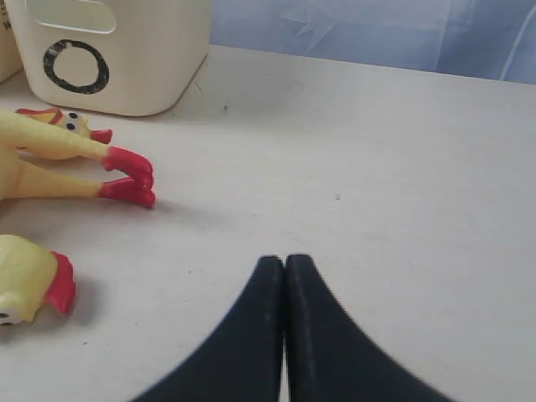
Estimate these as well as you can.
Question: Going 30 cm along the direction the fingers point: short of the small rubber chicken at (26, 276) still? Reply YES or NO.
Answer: NO

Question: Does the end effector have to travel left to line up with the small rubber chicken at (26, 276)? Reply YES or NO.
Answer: YES

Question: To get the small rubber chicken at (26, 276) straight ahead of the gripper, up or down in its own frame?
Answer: down

